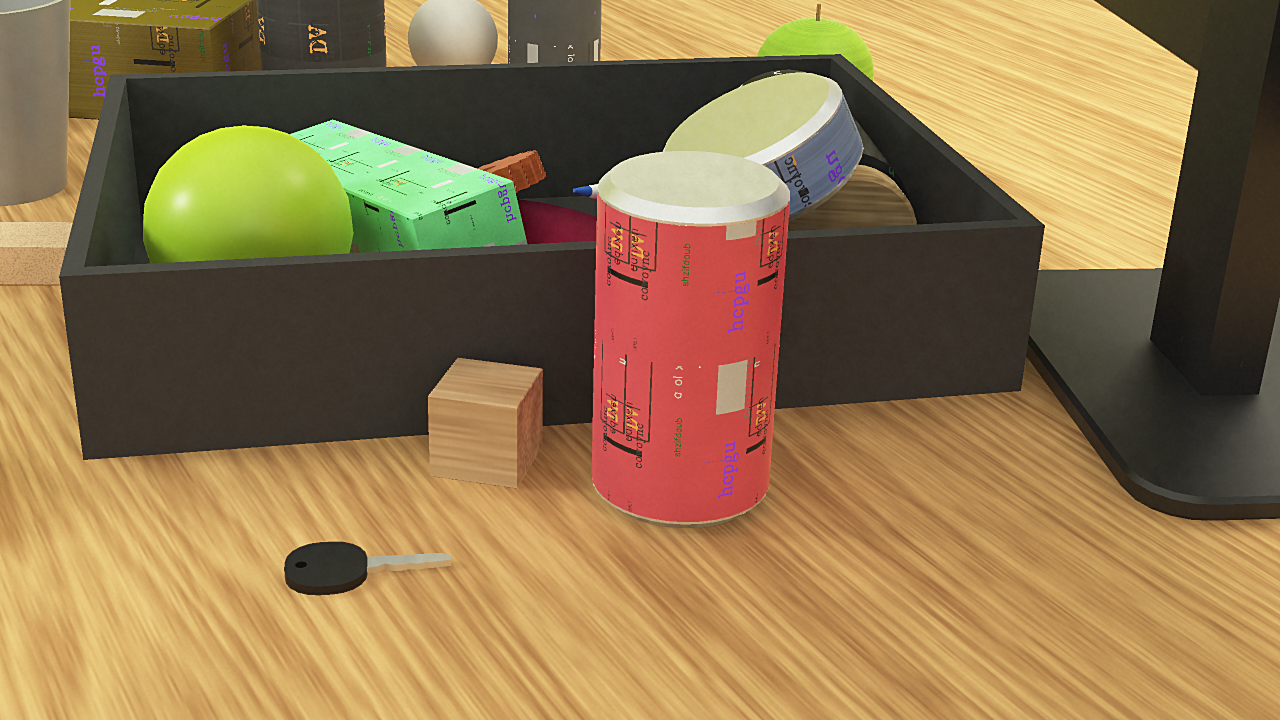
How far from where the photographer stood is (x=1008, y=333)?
0.69 metres

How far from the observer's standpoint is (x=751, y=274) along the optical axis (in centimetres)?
55.2

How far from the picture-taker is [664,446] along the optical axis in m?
0.57

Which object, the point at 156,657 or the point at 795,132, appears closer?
the point at 156,657

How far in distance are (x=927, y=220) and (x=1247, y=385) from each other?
0.541ft

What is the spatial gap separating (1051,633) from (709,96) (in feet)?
1.39

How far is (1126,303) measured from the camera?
2.505 ft

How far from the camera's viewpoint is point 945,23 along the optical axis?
4.177ft

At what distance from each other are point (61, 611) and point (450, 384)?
159 millimetres

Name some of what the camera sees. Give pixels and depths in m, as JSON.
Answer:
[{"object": "key", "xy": [346, 566], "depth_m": 0.557}, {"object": "block", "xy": [485, 422], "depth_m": 0.604}]

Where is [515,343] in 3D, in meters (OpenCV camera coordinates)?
(-0.048, -0.006, 0.641)

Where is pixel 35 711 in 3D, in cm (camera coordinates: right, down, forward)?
(-17.8, 10.4, 48.8)

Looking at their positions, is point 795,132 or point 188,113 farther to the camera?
point 188,113

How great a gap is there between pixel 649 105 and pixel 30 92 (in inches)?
12.46

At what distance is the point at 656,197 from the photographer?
1.794 ft

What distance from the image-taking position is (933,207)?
761 millimetres

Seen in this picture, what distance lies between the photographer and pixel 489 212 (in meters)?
0.68

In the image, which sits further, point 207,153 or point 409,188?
point 409,188
